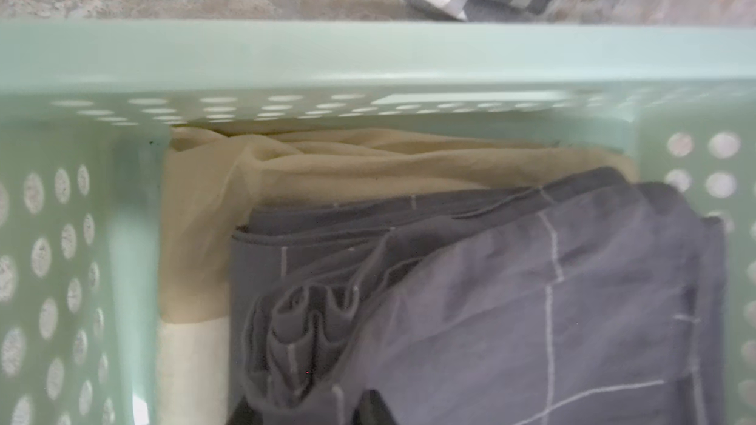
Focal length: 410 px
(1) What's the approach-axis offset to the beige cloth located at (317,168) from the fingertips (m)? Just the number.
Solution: 0.058
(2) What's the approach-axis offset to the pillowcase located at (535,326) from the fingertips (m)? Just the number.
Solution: 0.023
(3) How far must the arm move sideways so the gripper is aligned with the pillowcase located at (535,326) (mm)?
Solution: right 62
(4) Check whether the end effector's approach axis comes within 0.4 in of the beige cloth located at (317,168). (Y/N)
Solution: N
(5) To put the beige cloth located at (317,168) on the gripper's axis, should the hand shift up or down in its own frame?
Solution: up
